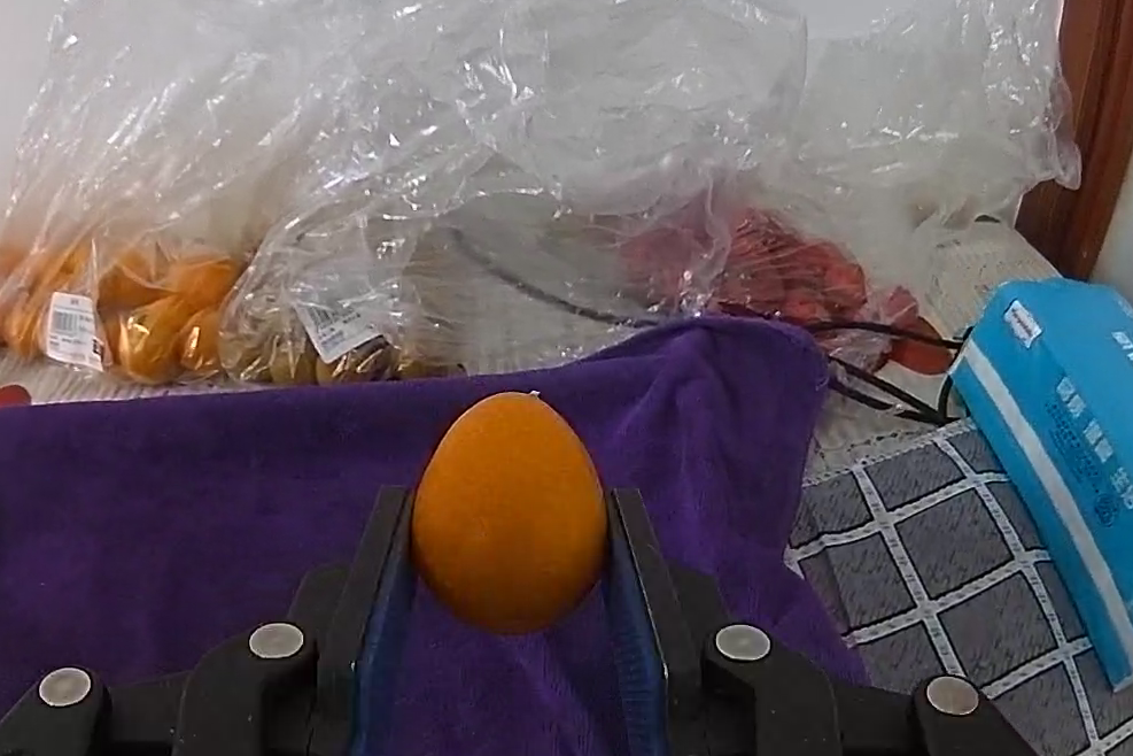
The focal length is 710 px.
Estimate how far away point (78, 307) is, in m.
0.319
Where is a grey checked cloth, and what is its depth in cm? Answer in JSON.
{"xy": [957, 570], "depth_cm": 20.2}
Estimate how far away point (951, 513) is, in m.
0.215
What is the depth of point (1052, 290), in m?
0.217
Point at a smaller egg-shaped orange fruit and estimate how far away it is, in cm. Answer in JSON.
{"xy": [511, 529], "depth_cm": 9.6}
